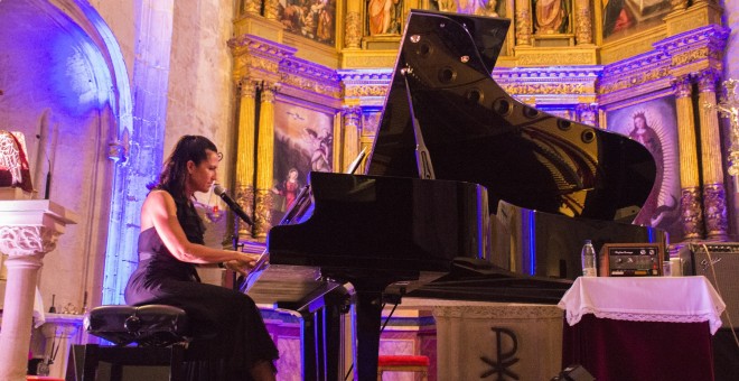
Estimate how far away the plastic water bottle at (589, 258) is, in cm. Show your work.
Edges: (588, 239), (589, 277)
Real size across the line of sight ≈ 19.0 cm
Size in pixels = √((589 - 588)² + (277 - 239)²) = 38 px
Focal length ≈ 780 px
Depth = focal length · real size / size in pixels = 780 · 19.0 / 38 = 390.0 cm
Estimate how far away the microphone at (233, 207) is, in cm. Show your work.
Edges: (213, 185), (253, 225)
Real size across the line of sight ≈ 26.8 cm
Size in pixels = √((253 - 213)² + (225 - 185)²) = 57 px
Depth = focal length · real size / size in pixels = 780 · 26.8 / 57 = 366.7 cm
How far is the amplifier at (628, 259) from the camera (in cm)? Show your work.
Edges: (599, 259), (664, 259)
Real size across the line of sight ≈ 33.6 cm
Size in pixels = 664 - 599 = 65 px
Depth = focal length · real size / size in pixels = 780 · 33.6 / 65 = 403.2 cm
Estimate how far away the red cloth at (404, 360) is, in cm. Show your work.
Edges: (378, 360), (429, 360)
Real size across the line of sight ≈ 38.3 cm
Size in pixels = 429 - 378 = 51 px
Depth = focal length · real size / size in pixels = 780 · 38.3 / 51 = 585.8 cm
